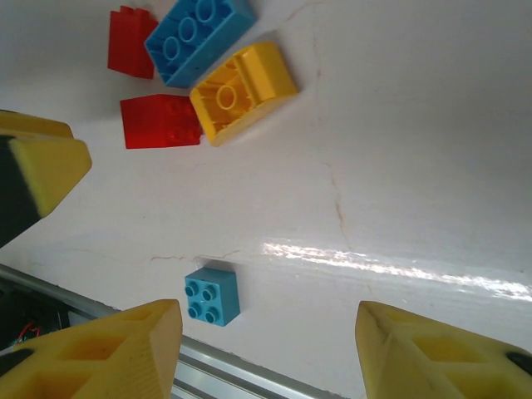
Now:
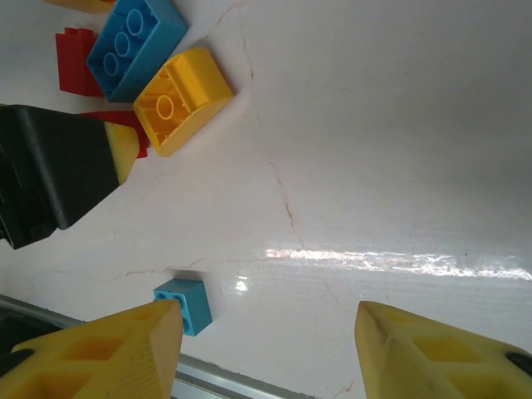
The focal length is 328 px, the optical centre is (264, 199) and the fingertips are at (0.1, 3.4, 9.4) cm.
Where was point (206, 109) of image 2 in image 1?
[269, 103]
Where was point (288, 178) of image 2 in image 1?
[343, 180]
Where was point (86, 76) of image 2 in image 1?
[139, 57]
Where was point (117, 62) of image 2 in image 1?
[179, 47]
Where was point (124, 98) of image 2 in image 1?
[180, 83]
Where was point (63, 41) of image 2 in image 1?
[118, 19]
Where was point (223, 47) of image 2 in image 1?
[291, 43]
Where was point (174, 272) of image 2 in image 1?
[204, 261]
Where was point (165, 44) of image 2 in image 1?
[233, 34]
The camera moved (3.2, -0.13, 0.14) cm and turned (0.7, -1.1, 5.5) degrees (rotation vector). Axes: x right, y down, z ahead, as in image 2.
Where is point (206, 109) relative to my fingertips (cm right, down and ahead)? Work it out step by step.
In image 1: (269, 103)
Lens distortion: small
With the camera's turn undone = (269, 103) rotated by (-0.7, 1.1, -5.5) degrees = (266, 107)
Parallax in x = 266 - 206 = 60 px
Pixels from centre = 266 - 264 = 2 px
Depth = (focal length · move right - pixels from centre · move ahead) / parallax = (328 · 3.2 - 2 · 0.14) / 60 = (1049.6 - 0.28) / 60 = 1049.32 / 60 = 17.5 cm
Right of the camera = (x - centre x) · depth / focal length = (206 - 264) · 17.5 / 328 = -3.1 cm
Down from the camera = (y - centre y) · depth / focal length = (109 - 199) · 17.5 / 328 = -4.8 cm
From the fingertips = (right, down, depth) - fingertips = (-3.1, -4.8, 17.5) - (0.1, 3.4, 9.4) = (-3.2, -8.2, 8.1) cm
Between the fingers? no
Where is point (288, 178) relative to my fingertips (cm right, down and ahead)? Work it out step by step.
In image 1: (343, 180)
Lens distortion: small
With the camera's turn undone = (343, 180) rotated by (-0.7, 1.1, -5.5) degrees = (348, 176)
Parallax in x = 348 - 288 = 60 px
Pixels from centre = 348 - 264 = 84 px
Depth = (focal length · move right - pixels from centre · move ahead) / parallax = (328 · 3.2 - 84 · 0.14) / 60 = (1049.6 - 11.76) / 60 = 1037.84 / 60 = 17.3 cm
Right of the camera = (x - centre x) · depth / focal length = (288 - 264) · 17.3 / 328 = 1.3 cm
Down from the camera = (y - centre y) · depth / focal length = (178 - 199) · 17.3 / 328 = -1.1 cm
From the fingertips = (right, down, depth) - fingertips = (1.3, -1.1, 17.3) - (0.1, 3.4, 9.4) = (1.2, -4.5, 7.9) cm
Between the fingers? no
